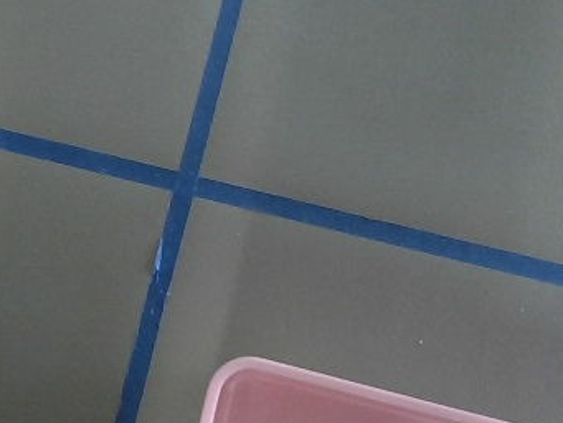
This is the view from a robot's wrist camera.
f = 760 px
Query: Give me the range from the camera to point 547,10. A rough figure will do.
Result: 40 cm
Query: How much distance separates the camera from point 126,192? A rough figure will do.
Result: 37 cm
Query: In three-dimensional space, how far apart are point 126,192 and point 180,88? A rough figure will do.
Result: 6 cm
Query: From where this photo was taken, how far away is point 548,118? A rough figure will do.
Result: 39 cm
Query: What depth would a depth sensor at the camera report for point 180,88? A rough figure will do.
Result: 38 cm
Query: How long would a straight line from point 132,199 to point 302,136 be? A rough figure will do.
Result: 9 cm
